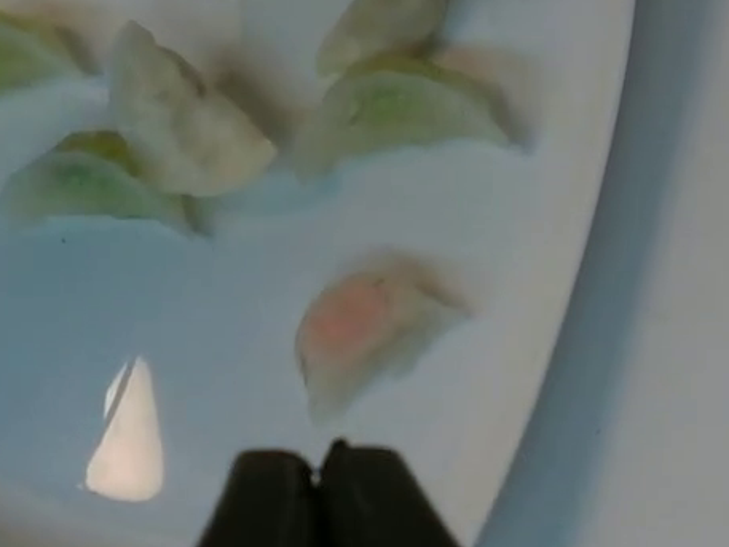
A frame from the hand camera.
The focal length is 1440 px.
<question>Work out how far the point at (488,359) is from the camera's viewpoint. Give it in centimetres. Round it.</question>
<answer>Its depth is about 38 cm.</answer>
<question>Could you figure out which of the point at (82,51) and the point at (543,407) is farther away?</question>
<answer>The point at (82,51), by depth.</answer>
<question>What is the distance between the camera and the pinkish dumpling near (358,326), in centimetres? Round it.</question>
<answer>It's 39 cm away.</answer>
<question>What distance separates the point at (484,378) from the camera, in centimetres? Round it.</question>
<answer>I'd estimate 38 cm.</answer>
